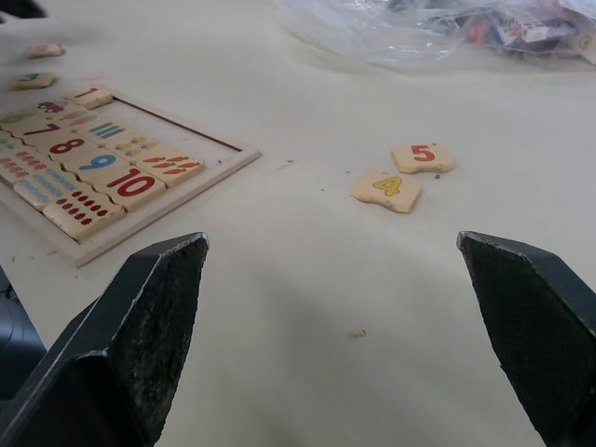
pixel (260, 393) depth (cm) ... 12.3
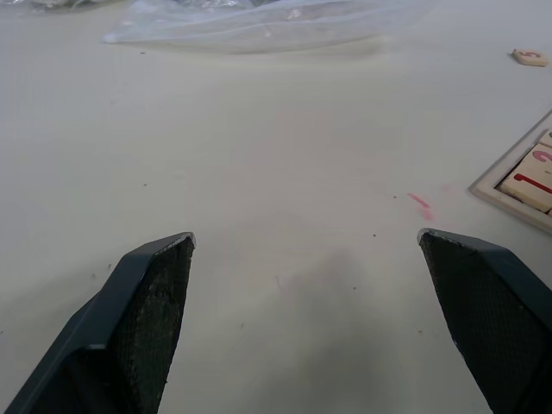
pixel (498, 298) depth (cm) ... 6.8
